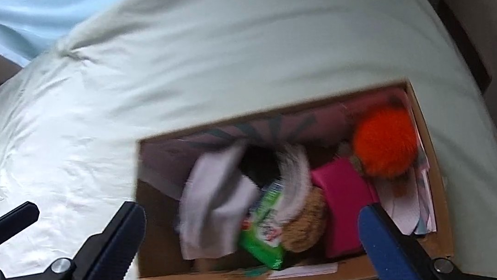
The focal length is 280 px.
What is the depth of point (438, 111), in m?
0.307
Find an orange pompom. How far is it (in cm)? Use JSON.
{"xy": [385, 140], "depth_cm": 25.7}
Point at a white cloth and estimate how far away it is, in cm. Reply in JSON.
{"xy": [213, 206], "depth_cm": 28.6}
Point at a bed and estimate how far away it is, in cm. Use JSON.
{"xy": [249, 20], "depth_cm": 46.9}
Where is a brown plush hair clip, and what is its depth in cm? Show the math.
Position in the image: (306, 217)
Edge pixels: (288, 251), (325, 199)
Span in the image = √((325 − 288)² + (251 − 199)²) = 64 px
Actual span ≈ 6.1 cm
Distance from the camera = focal length × actual span ÷ span in the image = 280 × 6.1 ÷ 64 = 26.7 cm
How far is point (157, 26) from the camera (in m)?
0.556
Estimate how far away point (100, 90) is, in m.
0.569
